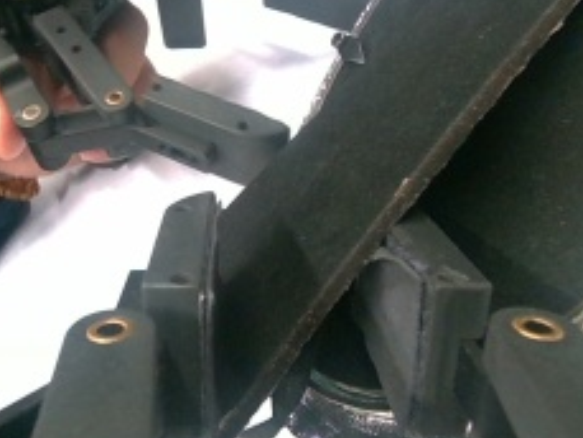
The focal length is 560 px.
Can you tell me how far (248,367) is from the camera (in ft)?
0.259

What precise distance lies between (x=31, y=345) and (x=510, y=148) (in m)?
0.207

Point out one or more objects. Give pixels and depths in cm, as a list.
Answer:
- flat black strap (416, 131): 8.9 cm

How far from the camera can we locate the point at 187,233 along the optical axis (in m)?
0.084

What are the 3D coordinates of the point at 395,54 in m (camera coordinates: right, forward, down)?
(0.022, 0.117, -0.034)

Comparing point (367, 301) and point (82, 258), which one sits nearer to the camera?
point (367, 301)

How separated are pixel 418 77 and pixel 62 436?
8.0 cm

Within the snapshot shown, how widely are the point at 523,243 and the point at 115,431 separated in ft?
0.233

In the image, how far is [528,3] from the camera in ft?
0.298

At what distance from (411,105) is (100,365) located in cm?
6.5

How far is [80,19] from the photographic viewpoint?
0.565ft

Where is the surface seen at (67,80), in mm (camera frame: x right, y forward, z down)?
(-68, 161, -42)

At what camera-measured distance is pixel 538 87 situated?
10.0cm

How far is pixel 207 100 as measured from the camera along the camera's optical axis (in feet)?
0.484

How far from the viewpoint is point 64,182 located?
291 mm

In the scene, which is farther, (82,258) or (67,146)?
(82,258)

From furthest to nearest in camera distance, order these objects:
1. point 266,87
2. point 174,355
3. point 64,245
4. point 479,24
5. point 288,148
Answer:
1. point 64,245
2. point 266,87
3. point 288,148
4. point 479,24
5. point 174,355

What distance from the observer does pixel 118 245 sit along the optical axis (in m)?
0.228
